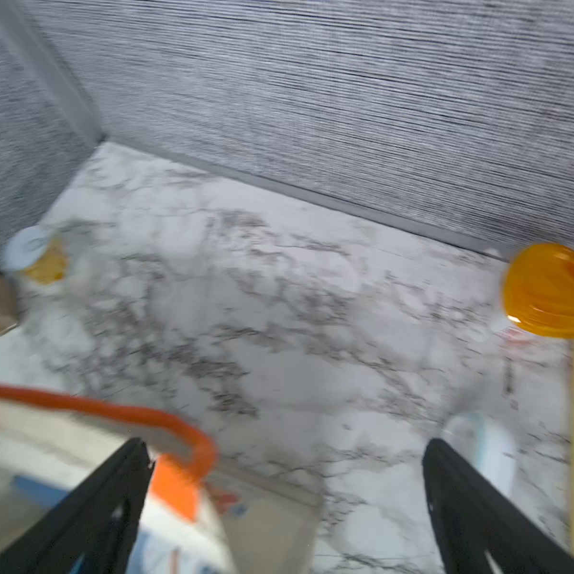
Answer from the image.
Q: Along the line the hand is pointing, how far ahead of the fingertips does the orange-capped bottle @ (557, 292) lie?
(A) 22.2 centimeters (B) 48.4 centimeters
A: A
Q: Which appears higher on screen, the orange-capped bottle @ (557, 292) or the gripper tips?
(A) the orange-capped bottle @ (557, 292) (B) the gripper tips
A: A
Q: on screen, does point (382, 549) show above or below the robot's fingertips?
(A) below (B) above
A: A
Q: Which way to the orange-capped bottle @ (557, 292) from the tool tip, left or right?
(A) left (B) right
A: B
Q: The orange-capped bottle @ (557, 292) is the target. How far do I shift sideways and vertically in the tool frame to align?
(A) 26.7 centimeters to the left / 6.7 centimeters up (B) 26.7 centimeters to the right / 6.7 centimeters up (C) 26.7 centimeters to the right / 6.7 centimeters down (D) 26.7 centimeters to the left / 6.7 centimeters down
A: C
